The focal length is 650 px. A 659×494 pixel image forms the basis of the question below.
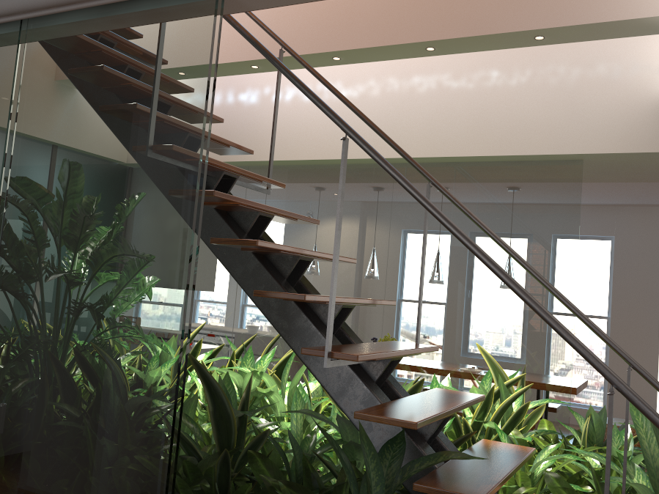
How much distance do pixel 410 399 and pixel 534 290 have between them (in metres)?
1.89

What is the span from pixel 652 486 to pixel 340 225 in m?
1.65

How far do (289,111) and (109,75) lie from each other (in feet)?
8.26

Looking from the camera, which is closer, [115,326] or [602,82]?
[115,326]

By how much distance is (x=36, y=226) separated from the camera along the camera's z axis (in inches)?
90.3

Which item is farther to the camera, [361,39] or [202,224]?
[361,39]

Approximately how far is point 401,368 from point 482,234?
1010mm

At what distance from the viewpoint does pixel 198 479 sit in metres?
2.42

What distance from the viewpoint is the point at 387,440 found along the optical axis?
2.14 m

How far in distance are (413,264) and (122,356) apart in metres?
2.52

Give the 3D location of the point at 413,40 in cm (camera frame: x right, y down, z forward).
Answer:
(44, -109, 341)

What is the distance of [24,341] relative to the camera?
2.26m

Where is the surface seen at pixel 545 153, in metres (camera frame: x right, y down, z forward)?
(1.26, -0.55, 3.78)

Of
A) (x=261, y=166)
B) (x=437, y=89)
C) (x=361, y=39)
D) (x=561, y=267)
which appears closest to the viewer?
(x=361, y=39)

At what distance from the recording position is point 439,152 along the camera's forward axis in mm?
4087

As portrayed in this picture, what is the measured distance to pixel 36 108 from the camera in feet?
7.73

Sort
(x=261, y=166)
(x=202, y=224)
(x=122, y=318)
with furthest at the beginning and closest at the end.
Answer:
(x=261, y=166), (x=202, y=224), (x=122, y=318)

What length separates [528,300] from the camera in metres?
1.71

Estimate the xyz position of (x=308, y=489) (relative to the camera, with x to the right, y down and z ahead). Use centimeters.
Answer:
(-7, 82, 221)

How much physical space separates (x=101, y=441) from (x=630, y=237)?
731 cm

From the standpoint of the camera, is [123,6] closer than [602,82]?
Yes

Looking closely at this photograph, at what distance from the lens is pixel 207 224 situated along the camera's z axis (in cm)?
257

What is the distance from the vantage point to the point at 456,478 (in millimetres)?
1906
